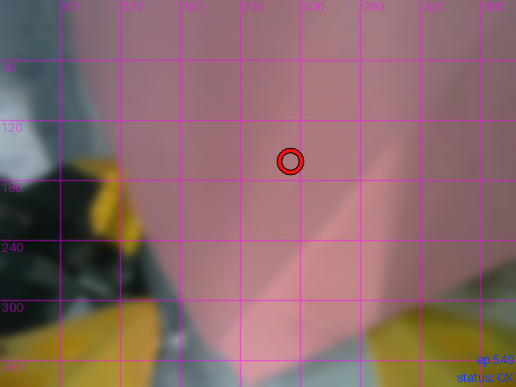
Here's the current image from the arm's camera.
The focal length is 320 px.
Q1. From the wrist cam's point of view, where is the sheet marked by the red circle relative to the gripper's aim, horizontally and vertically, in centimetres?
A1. right 0.9 and up 3.8

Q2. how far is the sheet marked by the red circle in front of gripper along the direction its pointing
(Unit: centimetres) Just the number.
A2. 2.7

